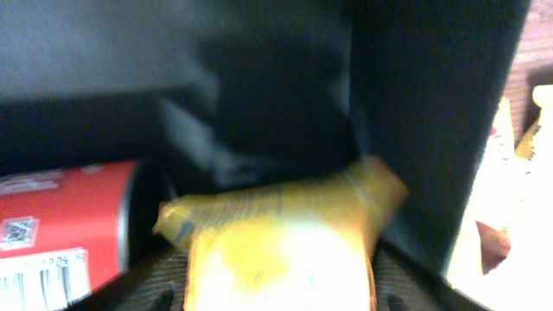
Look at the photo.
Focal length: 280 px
Query: To correct an aim that landed on the packet at column 285, row 236 when the red can at column 79, row 211 was the target, which way in the image should it move, left or right?
Result: left
Query: Would pushing the red can at column 79, row 211 away from the packet at column 285, row 236 send it rightward in this image?
Result: no
